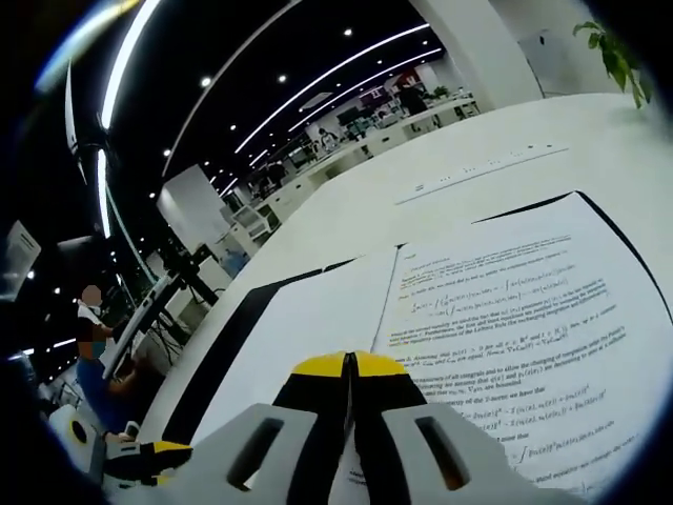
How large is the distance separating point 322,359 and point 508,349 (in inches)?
3.53

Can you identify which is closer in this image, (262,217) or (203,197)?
(262,217)

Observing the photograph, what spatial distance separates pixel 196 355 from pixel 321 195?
0.636m

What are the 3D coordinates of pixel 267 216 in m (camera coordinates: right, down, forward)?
(-1.100, -0.589, 2.978)

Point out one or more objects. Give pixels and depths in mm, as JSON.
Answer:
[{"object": "printed page", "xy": [505, 305], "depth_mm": 97}]

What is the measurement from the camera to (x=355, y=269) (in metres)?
0.223

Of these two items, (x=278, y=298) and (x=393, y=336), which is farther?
(x=278, y=298)

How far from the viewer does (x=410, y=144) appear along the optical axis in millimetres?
693

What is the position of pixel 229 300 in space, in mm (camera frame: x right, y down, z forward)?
(-241, 89, 413)

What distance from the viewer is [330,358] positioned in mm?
96

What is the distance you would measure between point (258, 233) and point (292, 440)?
10.707 feet

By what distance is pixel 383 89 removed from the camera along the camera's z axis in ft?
12.137

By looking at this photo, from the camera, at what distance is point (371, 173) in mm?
604

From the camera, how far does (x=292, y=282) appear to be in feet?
0.991

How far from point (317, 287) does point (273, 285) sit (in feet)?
0.399

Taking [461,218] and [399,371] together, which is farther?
[461,218]

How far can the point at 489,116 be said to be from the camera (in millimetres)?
517

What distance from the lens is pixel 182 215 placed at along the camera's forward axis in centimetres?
342.8
